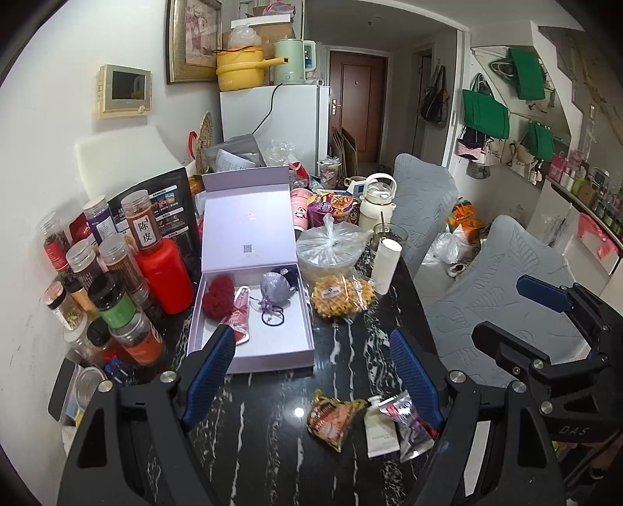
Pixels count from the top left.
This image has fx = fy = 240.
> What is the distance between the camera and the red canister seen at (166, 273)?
Roughly 41.2 centimeters
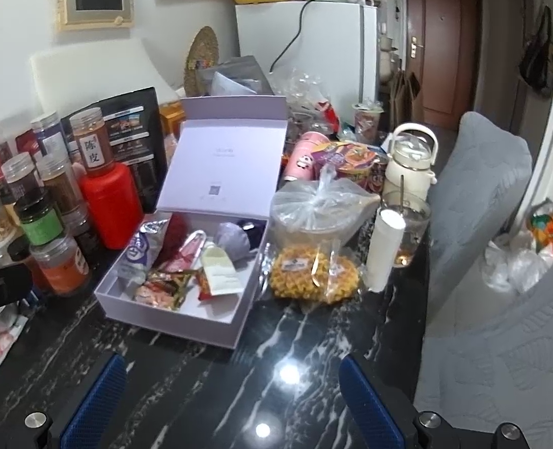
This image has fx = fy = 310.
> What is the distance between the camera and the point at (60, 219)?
Roughly 42.9 centimeters
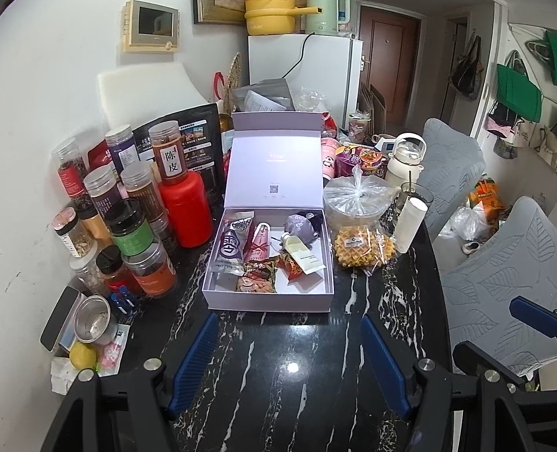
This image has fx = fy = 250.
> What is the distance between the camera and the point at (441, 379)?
Roughly 6.0 centimeters
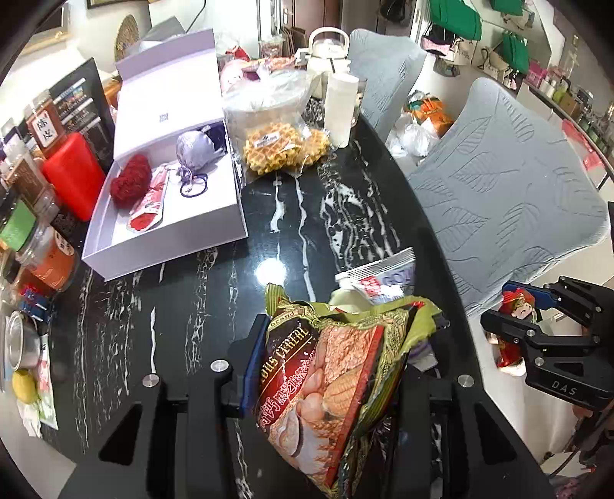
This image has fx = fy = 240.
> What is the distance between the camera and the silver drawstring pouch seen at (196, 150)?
Roughly 29.7 centimeters
